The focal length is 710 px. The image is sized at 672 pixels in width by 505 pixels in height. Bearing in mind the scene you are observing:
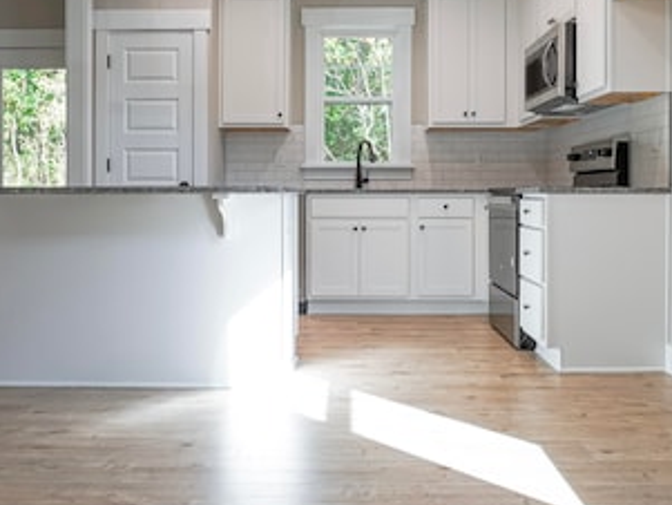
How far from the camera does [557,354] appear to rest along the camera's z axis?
3360 mm

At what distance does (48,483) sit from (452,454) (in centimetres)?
119

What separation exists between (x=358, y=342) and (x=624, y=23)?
2.15m

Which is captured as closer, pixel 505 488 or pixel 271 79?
pixel 505 488

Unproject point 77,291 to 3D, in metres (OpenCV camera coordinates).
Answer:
(-1.11, 0.16, 3.07)

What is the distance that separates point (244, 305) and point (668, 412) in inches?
68.4

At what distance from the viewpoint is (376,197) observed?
489 centimetres

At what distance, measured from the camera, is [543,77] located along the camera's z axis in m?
4.22

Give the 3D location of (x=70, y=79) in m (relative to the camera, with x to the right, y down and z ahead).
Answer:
(-1.82, -1.20, 4.77)

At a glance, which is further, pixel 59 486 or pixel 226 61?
pixel 226 61

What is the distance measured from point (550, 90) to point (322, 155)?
1.90 metres

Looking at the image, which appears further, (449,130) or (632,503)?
(449,130)

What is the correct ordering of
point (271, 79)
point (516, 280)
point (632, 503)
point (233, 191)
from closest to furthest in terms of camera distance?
point (632, 503)
point (233, 191)
point (516, 280)
point (271, 79)

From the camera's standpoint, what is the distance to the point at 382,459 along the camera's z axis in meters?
2.23

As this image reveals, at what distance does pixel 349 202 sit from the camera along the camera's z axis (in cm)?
489

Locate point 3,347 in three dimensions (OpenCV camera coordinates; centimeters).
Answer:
(-143, 40, 310)

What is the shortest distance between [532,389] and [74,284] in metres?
2.00

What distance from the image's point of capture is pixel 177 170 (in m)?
4.92

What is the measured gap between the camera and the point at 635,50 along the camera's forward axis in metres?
3.26

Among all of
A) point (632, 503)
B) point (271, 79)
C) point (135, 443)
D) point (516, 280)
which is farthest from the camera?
point (271, 79)

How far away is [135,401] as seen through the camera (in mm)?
2883

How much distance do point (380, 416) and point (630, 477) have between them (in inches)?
34.8

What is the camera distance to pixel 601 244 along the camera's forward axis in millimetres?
3311
